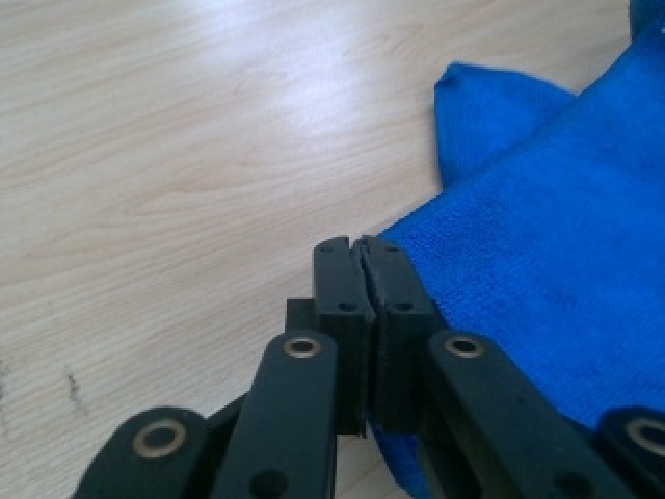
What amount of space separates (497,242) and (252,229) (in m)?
0.094

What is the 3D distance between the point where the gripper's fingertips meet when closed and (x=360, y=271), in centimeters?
1.3

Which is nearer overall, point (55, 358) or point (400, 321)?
point (400, 321)

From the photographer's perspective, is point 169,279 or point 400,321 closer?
point 400,321

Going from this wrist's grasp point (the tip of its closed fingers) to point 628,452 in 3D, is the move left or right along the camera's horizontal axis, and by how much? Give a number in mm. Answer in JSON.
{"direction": "right", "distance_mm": 32}

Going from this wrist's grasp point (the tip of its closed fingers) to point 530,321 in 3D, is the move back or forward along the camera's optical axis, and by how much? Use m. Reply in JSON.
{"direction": "forward", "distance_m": 0.032}

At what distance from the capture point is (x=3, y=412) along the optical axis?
0.440ft

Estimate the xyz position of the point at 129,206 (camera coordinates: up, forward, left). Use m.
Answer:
(0.018, 0.186, 0.086)

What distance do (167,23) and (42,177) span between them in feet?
0.460

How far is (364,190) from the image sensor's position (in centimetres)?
19.7

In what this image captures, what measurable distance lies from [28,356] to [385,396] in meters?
0.129

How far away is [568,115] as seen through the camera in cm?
21.8

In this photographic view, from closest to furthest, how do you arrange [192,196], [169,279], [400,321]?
[400,321]
[169,279]
[192,196]

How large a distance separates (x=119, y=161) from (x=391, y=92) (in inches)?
5.55

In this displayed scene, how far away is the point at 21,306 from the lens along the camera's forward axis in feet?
0.512

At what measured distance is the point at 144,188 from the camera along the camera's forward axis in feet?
0.632

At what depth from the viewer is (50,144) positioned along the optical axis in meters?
0.208

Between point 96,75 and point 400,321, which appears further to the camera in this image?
point 96,75

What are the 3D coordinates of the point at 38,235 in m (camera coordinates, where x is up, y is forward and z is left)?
(0.005, 0.175, 0.119)

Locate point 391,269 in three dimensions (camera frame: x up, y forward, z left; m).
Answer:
(-0.004, 0.098, -0.013)

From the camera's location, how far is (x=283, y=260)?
0.173 meters

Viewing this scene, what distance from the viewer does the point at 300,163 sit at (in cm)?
20.5

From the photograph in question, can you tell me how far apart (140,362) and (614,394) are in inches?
5.59

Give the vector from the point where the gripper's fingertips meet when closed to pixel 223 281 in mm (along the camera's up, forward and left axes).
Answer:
(-5, 52, 44)

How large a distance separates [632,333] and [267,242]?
0.418ft

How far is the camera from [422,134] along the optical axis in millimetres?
221

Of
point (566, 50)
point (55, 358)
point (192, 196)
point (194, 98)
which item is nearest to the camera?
point (55, 358)
